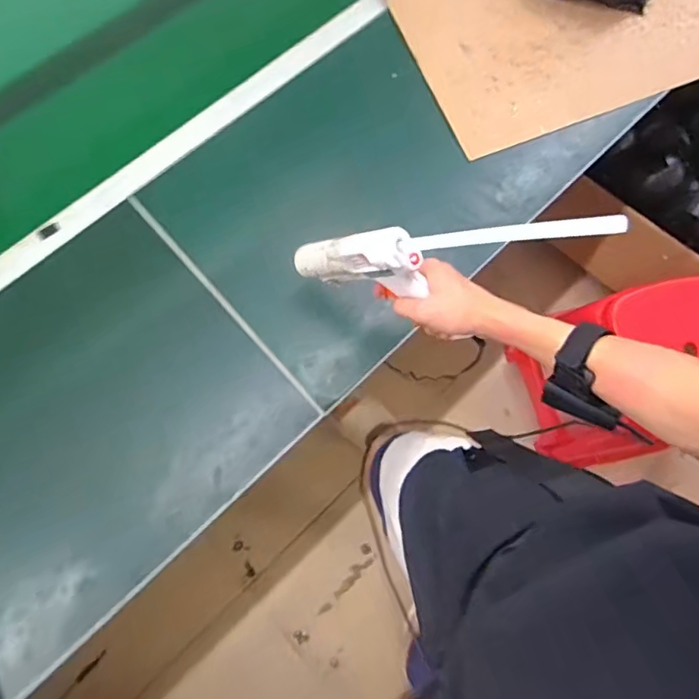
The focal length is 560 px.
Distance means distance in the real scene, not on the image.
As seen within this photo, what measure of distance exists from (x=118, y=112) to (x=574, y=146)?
843 mm

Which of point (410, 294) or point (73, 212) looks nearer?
point (410, 294)

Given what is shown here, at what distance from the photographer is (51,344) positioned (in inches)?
30.70

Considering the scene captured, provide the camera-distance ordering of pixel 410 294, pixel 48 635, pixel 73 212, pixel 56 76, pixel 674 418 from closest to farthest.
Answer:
pixel 674 418 < pixel 410 294 < pixel 48 635 < pixel 73 212 < pixel 56 76

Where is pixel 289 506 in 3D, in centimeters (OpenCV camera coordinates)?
(-13.8, 35.5, 138.8)

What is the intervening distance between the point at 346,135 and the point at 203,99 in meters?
0.489

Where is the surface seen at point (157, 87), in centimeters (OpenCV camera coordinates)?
(-38.6, -53.1, 108.1)

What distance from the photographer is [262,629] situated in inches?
53.46

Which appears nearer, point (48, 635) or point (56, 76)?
point (48, 635)

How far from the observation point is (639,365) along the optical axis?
0.451 m

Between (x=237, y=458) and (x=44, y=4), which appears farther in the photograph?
(x=44, y=4)

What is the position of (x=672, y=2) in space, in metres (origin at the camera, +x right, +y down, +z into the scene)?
(0.516, -0.554, 0.816)

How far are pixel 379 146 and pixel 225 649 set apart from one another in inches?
44.73

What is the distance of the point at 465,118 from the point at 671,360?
1.589ft

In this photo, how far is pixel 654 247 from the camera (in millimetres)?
1241

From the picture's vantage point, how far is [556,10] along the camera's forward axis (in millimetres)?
811

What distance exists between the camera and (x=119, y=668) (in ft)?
4.212

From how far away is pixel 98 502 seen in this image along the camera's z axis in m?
0.729

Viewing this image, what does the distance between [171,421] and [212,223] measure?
275 mm

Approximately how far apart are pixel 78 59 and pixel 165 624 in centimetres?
117.1

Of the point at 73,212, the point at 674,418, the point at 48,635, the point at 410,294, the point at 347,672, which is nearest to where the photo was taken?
the point at 674,418

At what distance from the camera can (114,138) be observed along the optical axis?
1068 mm

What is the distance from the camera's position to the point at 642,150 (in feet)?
3.874
